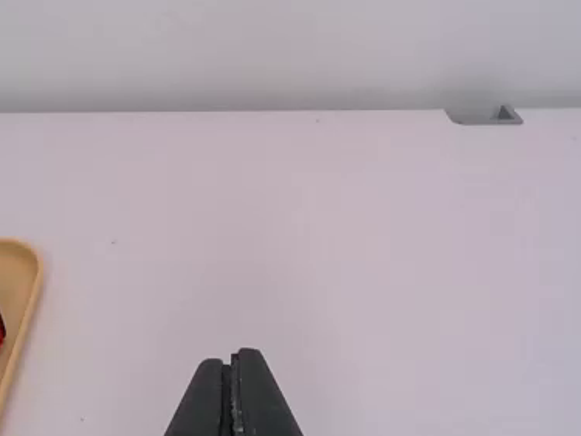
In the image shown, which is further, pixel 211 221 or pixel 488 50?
pixel 488 50

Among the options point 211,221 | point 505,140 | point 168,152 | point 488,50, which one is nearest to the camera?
point 211,221

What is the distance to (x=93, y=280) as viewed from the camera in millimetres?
369

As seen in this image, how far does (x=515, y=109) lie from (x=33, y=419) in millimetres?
488

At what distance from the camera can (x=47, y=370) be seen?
0.316m

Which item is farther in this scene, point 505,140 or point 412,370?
point 505,140

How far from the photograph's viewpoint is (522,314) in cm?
37.5

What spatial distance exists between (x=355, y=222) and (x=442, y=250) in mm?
60

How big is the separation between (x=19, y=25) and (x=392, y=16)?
13.30 inches

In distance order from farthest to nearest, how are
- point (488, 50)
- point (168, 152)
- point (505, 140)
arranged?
point (488, 50), point (505, 140), point (168, 152)

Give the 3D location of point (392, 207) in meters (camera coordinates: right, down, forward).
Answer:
(0.073, -0.009, 0.450)

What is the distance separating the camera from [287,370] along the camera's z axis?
33.0cm

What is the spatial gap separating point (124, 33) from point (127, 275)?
0.842 ft

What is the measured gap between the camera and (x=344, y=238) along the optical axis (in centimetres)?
41.8

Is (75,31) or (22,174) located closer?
(22,174)

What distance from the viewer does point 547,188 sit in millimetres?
481

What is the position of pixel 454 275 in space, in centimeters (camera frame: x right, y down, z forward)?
(10.2, 3.5, 39.6)

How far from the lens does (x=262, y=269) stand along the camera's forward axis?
389 millimetres

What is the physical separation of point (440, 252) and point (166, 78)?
0.984 ft

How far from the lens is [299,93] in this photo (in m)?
0.584

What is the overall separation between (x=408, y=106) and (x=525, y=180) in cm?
15.9

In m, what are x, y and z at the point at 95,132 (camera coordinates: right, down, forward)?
(-0.169, -0.073, 0.506)

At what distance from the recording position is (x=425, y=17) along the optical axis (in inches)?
21.86
